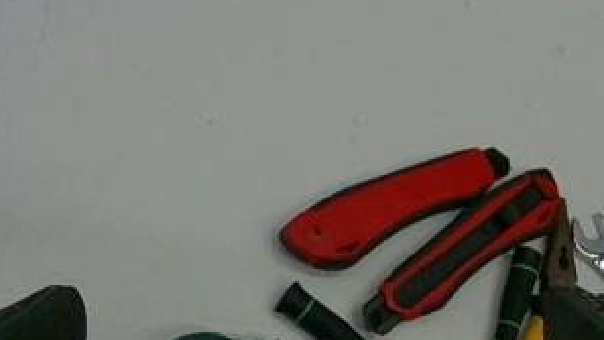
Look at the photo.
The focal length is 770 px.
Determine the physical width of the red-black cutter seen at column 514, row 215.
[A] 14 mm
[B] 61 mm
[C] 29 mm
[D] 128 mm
C
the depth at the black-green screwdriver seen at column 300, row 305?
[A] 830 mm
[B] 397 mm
B
